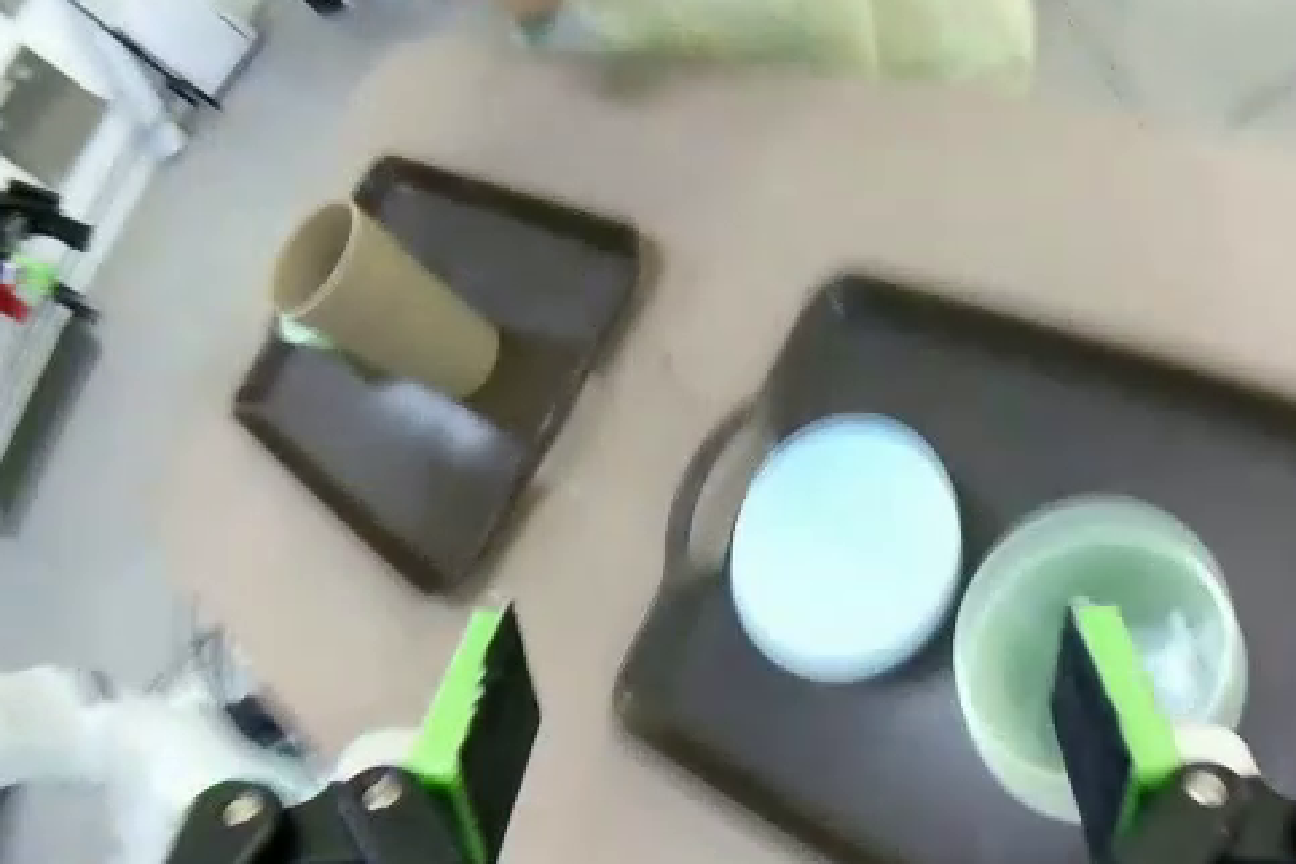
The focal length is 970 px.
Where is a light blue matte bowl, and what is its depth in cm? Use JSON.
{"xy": [849, 548], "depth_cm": 44.5}
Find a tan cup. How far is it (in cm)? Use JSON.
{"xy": [347, 280], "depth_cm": 54.8}
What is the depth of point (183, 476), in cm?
81.4
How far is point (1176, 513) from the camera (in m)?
0.432
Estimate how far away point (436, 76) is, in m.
0.885
